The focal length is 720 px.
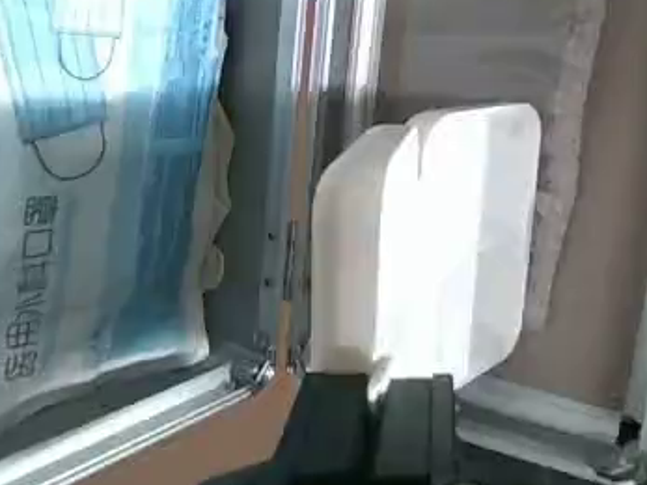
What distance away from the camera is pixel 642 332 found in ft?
0.87

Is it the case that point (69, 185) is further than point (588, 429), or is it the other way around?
point (588, 429)

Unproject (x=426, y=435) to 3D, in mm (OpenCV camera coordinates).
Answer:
(18, 33, 124)

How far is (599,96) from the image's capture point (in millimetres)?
261

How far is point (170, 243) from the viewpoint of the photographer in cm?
31.4

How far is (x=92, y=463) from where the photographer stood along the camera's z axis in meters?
0.27

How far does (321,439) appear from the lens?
124 millimetres

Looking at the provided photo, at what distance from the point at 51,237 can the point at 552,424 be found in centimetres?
20.7

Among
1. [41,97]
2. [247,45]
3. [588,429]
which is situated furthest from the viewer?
[247,45]

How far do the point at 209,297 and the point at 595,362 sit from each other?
0.571 ft

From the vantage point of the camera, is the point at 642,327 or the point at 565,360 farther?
the point at 565,360

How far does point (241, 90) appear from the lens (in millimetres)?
314

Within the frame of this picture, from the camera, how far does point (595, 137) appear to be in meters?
0.27

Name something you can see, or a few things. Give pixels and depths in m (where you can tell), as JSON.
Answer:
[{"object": "pale blue mask pack", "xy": [55, 51], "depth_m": 0.243}, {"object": "triangular bandage", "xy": [427, 239]}]

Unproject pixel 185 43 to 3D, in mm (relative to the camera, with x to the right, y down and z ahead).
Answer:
(-52, -76, 278)

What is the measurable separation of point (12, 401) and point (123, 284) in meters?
0.06

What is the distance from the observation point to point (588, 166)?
0.884 ft
